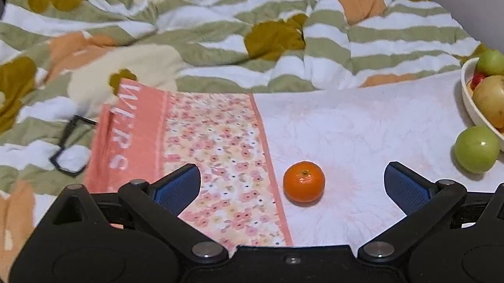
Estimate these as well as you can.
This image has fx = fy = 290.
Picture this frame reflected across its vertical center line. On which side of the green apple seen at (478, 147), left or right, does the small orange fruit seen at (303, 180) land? right
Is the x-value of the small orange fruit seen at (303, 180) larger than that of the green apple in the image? no
